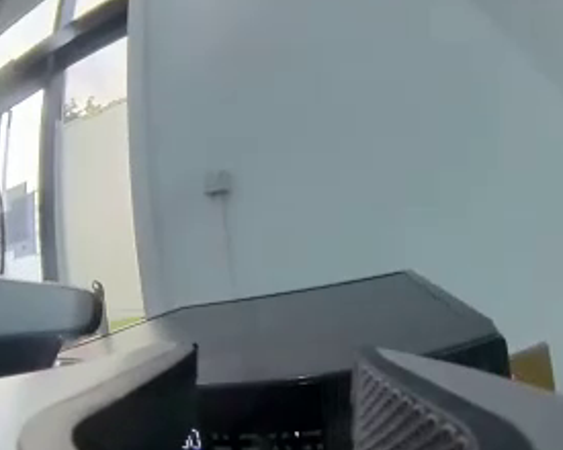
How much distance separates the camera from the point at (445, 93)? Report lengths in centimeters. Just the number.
94.2
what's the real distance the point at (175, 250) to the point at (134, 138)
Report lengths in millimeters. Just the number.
514
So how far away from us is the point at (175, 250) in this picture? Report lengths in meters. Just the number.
1.135
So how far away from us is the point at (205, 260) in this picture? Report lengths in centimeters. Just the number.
110.6
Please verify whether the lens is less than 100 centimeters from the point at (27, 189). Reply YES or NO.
NO
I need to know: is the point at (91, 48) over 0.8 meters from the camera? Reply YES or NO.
YES
